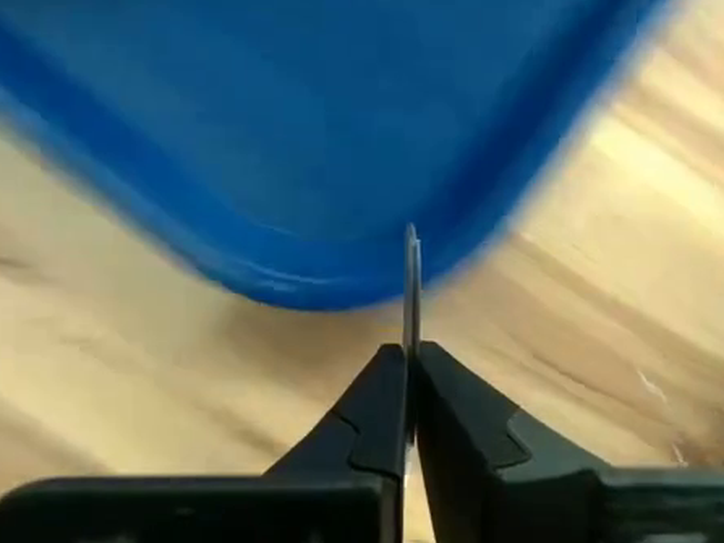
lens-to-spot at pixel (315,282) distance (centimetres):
17
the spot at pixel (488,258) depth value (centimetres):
18
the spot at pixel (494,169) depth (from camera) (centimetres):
18
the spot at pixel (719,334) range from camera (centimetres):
18
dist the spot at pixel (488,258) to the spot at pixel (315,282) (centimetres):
6
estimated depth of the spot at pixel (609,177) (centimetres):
18
